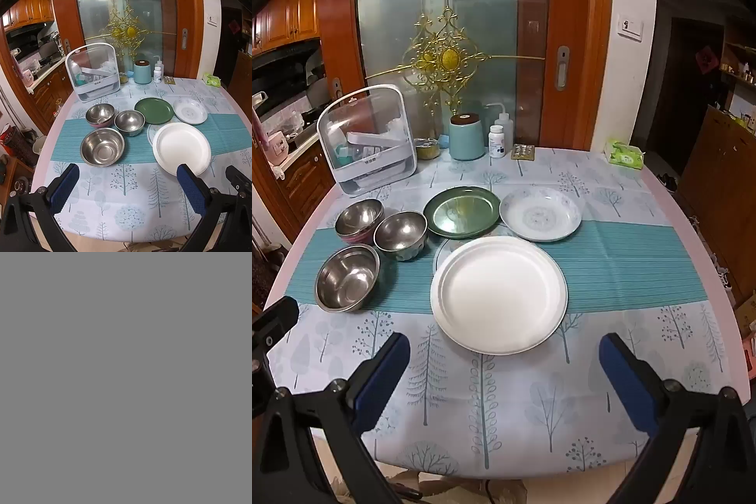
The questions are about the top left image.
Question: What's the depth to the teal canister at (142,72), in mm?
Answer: Somewhere near 628 mm.

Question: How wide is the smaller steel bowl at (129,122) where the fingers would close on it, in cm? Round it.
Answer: Around 11 cm across.

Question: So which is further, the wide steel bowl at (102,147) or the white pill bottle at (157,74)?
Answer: The white pill bottle is more distant.

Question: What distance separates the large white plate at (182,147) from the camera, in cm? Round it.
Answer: Maybe 40 cm.

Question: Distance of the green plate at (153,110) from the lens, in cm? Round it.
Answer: Approximately 52 cm.

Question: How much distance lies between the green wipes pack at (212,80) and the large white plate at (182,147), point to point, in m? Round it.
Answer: roughly 0.66 m

